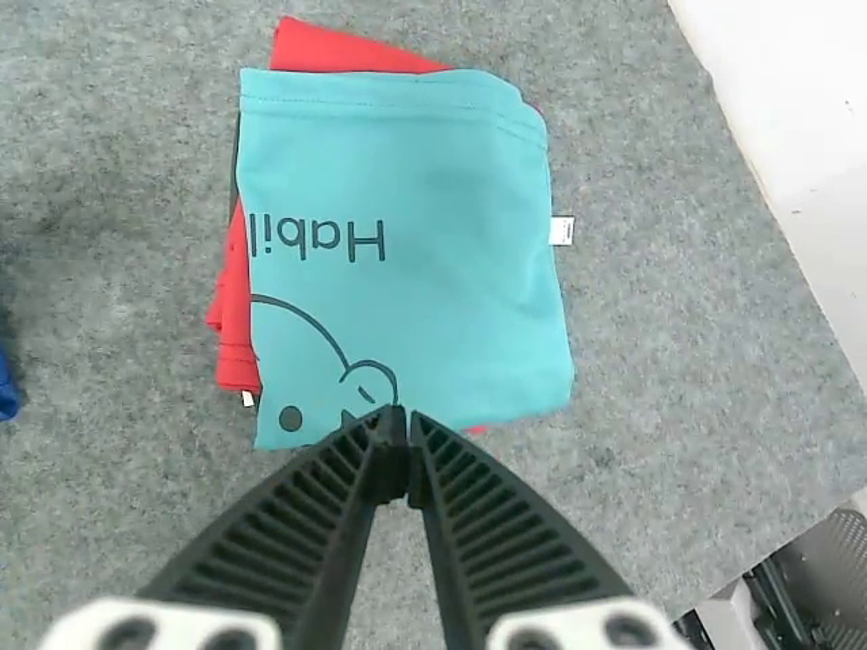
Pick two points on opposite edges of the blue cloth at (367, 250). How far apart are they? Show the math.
Actual span ≈ 13.6 cm
Opposite edges: (250, 259), (546, 238)
Apparent span = √((546 - 250)² + (259 - 238)²) = 297 px
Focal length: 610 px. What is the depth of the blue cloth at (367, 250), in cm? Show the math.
Depth = focal length · actual span / apparent span = 610 · 13.6 / 297 = 27.9 cm
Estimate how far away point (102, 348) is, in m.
0.300
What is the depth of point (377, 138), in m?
0.273
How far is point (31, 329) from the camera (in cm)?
29.3
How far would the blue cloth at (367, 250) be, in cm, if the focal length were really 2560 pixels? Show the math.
Depth = focal length · actual span / apparent span = 2560 · 13.6 / 297 = 117.2 cm
